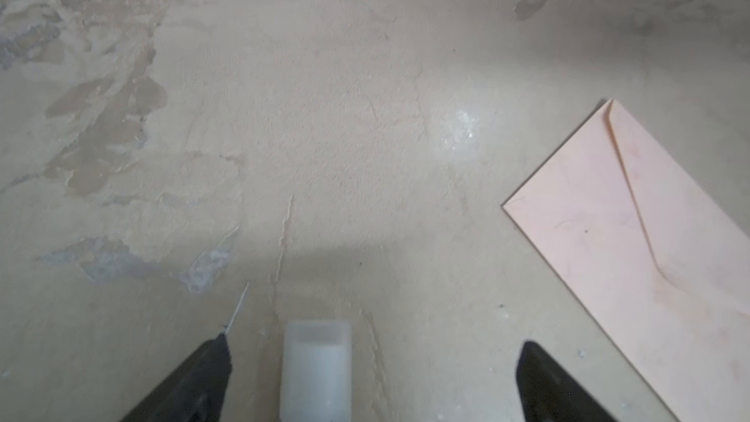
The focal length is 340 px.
claw tip to the small white cylindrical tube @ x=316, y=373 distance (mm): 38
fingertip distance (the envelope @ x=698, y=309) (mm): 195
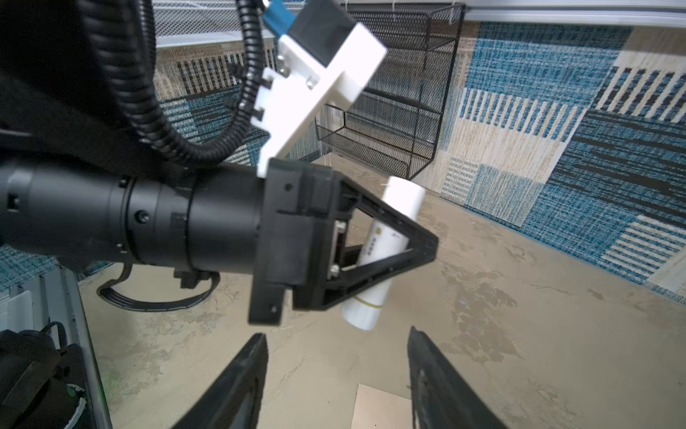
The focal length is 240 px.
claw tip to the white glue stick @ x=403, y=194 distance (mm): 88
